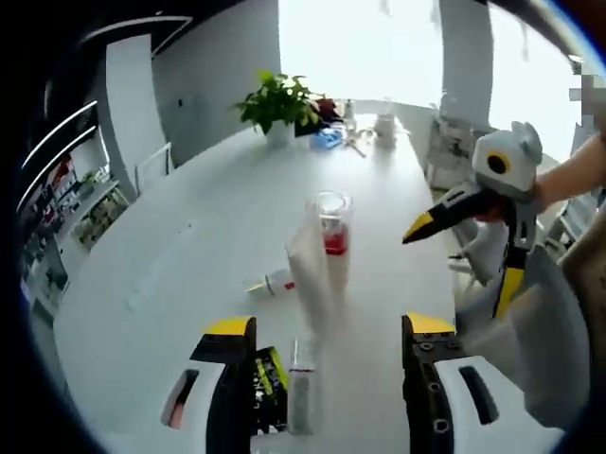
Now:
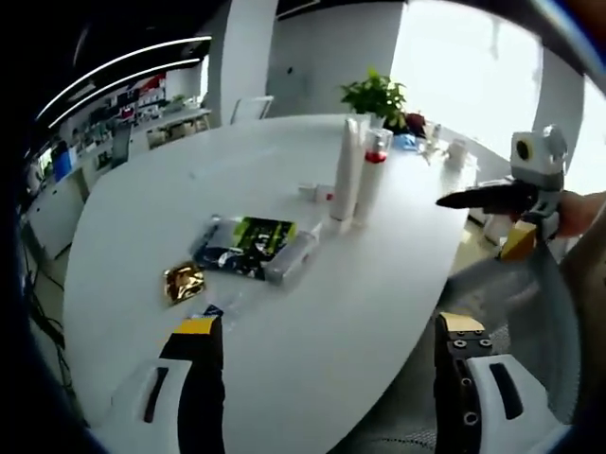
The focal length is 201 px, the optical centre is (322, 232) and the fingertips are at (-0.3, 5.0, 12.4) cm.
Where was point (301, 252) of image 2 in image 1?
[309, 397]
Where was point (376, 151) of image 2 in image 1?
[336, 237]
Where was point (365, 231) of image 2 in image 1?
[350, 311]
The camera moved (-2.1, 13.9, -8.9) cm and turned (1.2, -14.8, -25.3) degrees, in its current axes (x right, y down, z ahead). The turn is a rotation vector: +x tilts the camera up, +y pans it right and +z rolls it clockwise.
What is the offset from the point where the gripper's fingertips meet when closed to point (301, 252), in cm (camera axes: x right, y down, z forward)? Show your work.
In image 1: (309, 397)
Lens distortion: too large to triangulate
Estimated depth ~ 25.4 cm
Right of the camera = (x - centre x) * depth / focal length = (301 - 322) * 25.4 / 201 = -2.7 cm
Down from the camera = (y - centre y) * depth / focal length = (252 - 232) * 25.4 / 201 = 2.5 cm
From the fingertips = (right, down, depth) - fingertips = (-2.7, 2.5, 25.4) - (-0.3, 5.0, 12.4) = (-2.4, -2.5, 13.0) cm
Between the fingers? no
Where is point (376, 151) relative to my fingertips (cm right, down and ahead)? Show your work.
In image 1: (336, 237)
Lens distortion: small
Corrected for the turn = (336, 237) rotated by (-1.2, 14.8, 25.3) degrees = (384, 259)
Parallax in y = 259 - 151 = 108 px
Pixels from centre = 259 - 232 = 27 px
Depth = (focal length * move down - pixels from centre * move ahead) / parallax = (201 * 13.9 - 27 * (-8.9)) / 108 = (2793.9 - (-240.3)) / 108 = 3034.2 / 108 = 28.1 cm
Right of the camera ~ 8.2 cm
Down from the camera ~ -12.3 cm
From the fingertips = (right, down, depth) - fingertips = (8.2, -12.3, 28.1) - (-0.3, 5.0, 12.4) = (8.5, -17.3, 15.7) cm
Between the fingers? no
